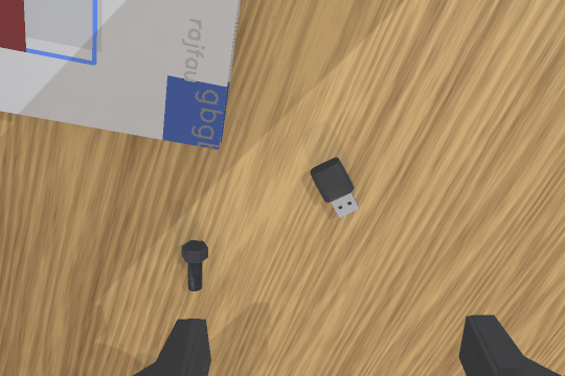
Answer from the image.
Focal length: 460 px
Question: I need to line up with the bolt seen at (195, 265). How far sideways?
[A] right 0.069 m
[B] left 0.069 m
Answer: B

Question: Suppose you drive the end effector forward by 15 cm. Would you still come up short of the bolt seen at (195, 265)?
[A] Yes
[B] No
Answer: B

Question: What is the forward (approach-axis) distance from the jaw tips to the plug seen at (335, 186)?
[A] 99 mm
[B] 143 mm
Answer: A

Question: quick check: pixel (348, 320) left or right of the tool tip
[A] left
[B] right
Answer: B

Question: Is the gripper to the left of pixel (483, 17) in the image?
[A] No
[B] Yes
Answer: B

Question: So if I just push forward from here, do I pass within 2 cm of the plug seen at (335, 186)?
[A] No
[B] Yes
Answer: B

